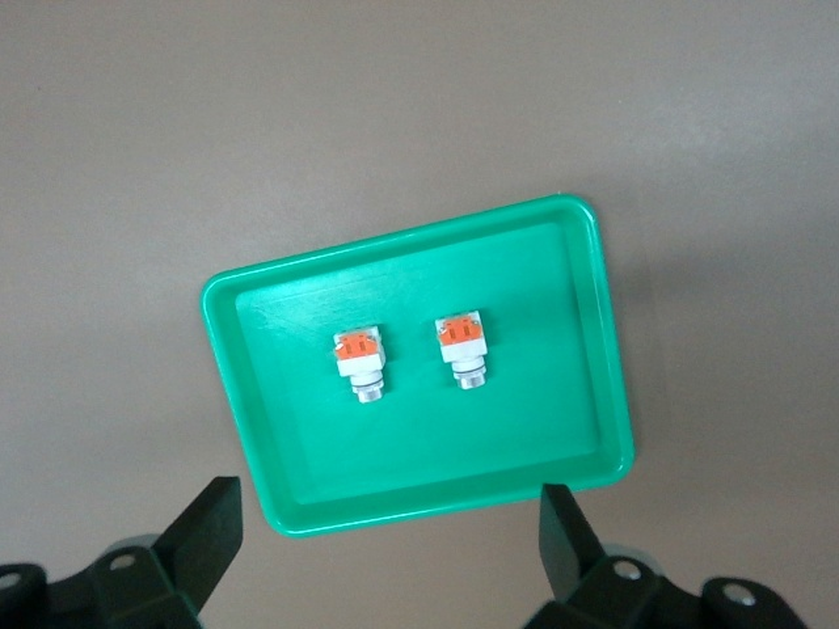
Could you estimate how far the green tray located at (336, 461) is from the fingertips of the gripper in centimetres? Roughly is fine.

33

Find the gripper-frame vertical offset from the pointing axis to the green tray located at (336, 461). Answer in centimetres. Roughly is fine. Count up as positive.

-10

